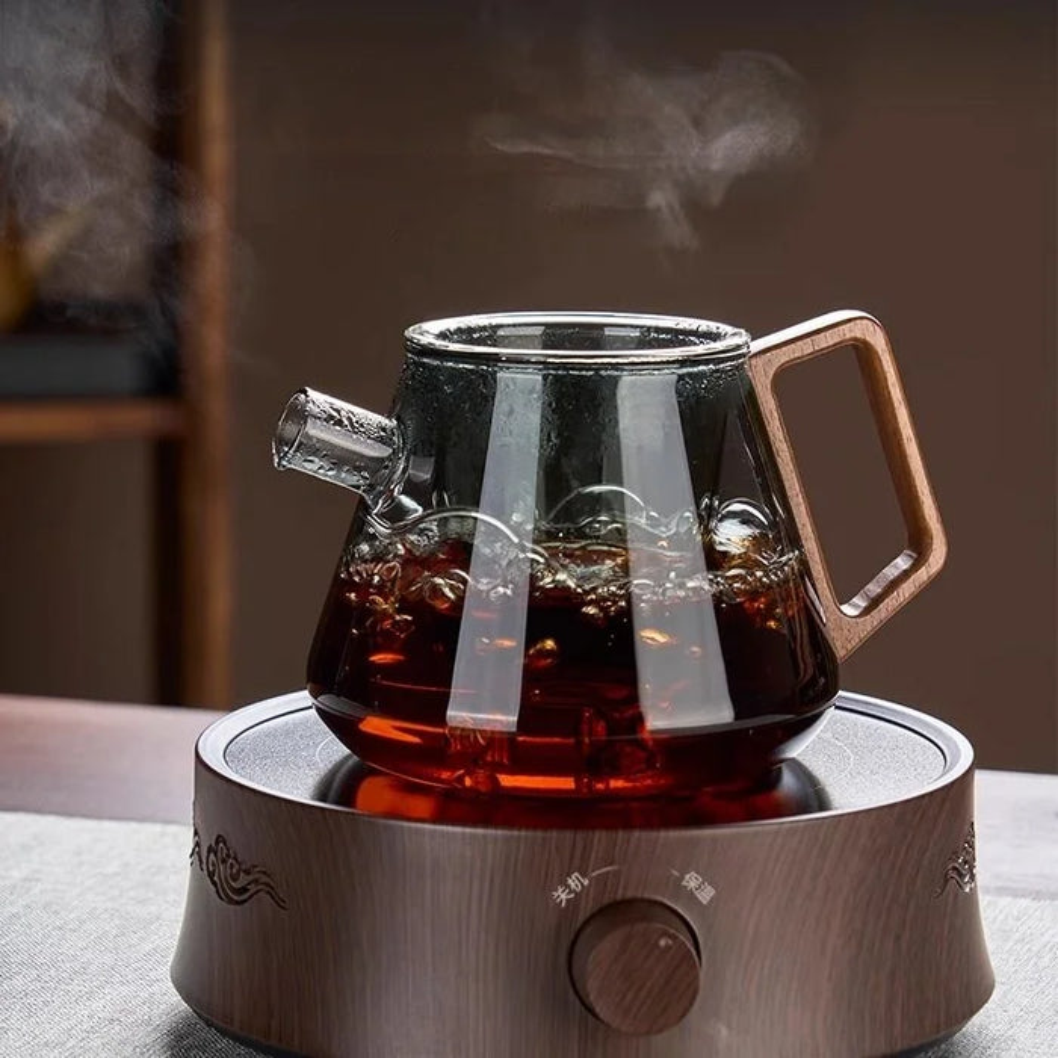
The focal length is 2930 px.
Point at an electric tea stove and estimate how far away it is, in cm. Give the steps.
Position in the image: (584, 906)
Opposite edges: (191, 906), (977, 906)
Apparent span = 977 − 191 = 786 px
Actual span ≈ 19.5 cm
Distance = focal length × actual span ÷ apparent span = 2930 × 19.5 ÷ 786 = 72.7 cm
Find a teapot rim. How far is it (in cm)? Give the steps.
Position in the image: (634, 327)
Opposite edges: (404, 336), (748, 339)
Apparent span = √((748 − 404)² + (339 − 336)²) = 344 px
Actual span ≈ 9.3 cm
Distance = focal length × actual span ÷ apparent span = 2930 × 9.3 ÷ 344 = 79.2 cm
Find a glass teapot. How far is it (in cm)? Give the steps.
Position in the image: (591, 556)
Opposite edges: (328, 597), (931, 498)
Apparent span = √((931 − 328)² + (597 − 498)²) = 611 px
Actual span ≈ 15.7 cm
Distance = focal length × actual span ÷ apparent span = 2930 × 15.7 ÷ 611 = 75.3 cm
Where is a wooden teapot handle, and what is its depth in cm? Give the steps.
Position in the image: (898, 460)
Opposite edges: (819, 318), (889, 617)
Apparent span = √((889 − 819)² + (617 − 318)²) = 307 px
Actual span ≈ 8.6 cm
Distance = focal length × actual span ÷ apparent span = 2930 × 8.6 ÷ 307 = 82.1 cm
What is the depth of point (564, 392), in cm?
74.8
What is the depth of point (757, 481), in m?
0.781
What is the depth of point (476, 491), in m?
0.753
